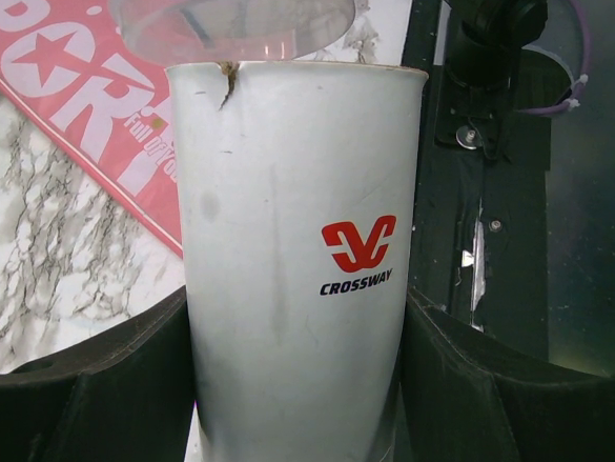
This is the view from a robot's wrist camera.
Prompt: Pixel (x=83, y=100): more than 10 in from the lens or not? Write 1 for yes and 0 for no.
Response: 1

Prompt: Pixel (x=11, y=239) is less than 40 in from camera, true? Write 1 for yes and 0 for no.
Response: 1

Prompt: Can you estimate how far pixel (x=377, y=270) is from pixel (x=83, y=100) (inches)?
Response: 17.7

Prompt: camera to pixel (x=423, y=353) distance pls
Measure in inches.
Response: 4.0

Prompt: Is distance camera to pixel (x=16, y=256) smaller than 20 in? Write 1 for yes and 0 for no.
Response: 1

